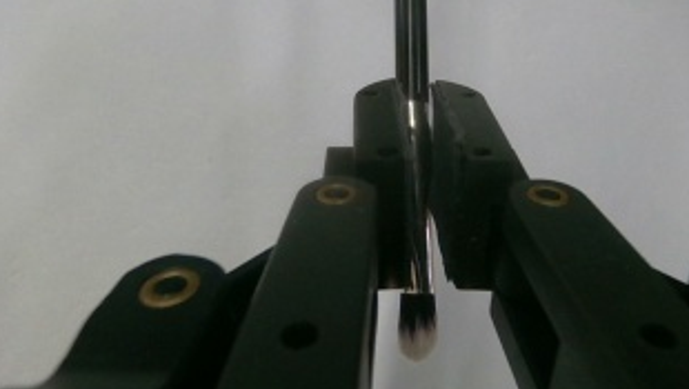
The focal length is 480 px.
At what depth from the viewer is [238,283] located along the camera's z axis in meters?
0.072

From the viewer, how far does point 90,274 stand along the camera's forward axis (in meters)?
0.170

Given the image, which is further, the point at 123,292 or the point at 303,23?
the point at 303,23

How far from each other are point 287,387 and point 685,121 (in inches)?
7.82

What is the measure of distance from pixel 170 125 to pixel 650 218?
7.14 inches

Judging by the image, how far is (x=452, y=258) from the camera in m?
0.091

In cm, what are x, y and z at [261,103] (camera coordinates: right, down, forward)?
(-3.1, -3.5, 18.5)

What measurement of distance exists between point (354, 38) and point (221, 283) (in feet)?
0.479

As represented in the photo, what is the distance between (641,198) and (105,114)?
0.665 ft

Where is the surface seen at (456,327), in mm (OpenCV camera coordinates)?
(38, 45, 162)

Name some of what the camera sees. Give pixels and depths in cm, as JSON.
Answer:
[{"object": "brush", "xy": [412, 36], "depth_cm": 10.4}]

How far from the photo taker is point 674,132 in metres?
0.179

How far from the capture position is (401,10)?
105mm

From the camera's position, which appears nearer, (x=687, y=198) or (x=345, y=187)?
(x=345, y=187)

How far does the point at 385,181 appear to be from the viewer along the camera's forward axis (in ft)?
0.287

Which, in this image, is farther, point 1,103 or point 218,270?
point 1,103

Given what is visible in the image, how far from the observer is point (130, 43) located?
0.632 feet

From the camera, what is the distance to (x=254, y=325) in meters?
0.057
